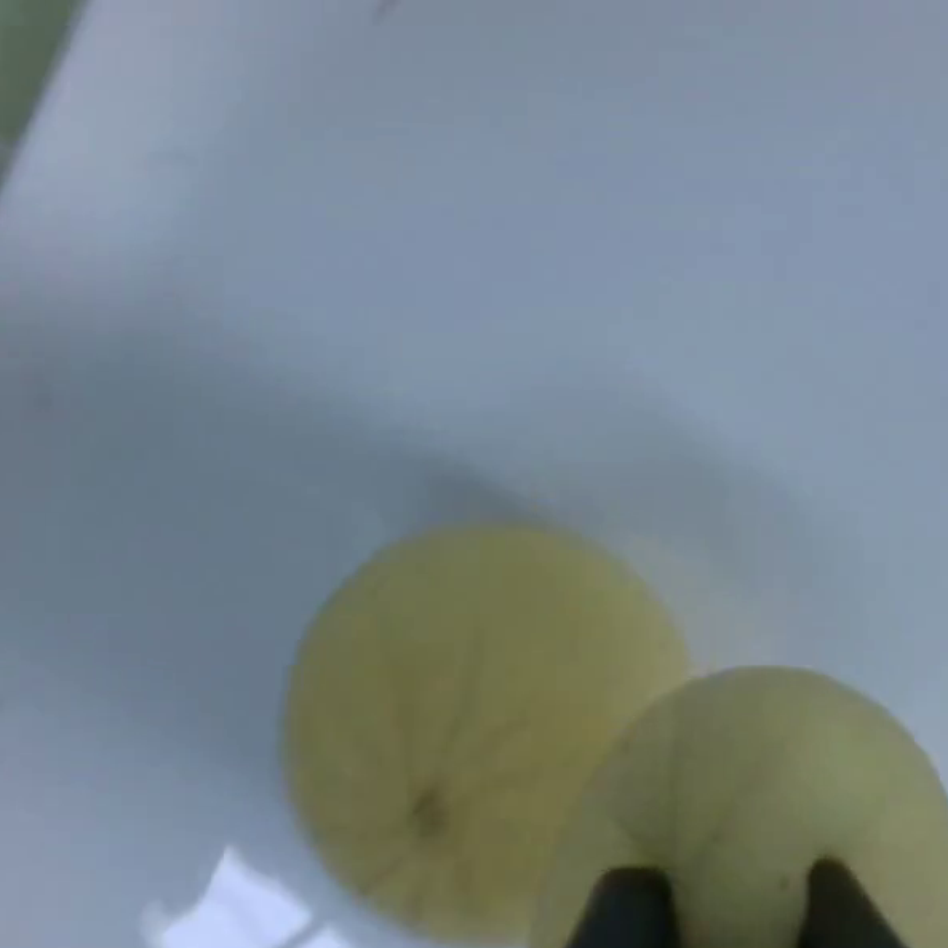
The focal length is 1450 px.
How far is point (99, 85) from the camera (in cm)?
23.7
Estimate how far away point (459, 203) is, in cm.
22.2
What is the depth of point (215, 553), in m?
0.23
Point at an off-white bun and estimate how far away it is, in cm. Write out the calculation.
Position in the image: (494, 645)
Endpoints: (350, 887), (568, 537)
Apparent span = √((568 - 350)² + (887 - 537)²) = 412 px
True span ≈ 5.1 cm
Distance = focal length · true span / apparent span = 1450 · 5.1 / 412 = 17.9 cm
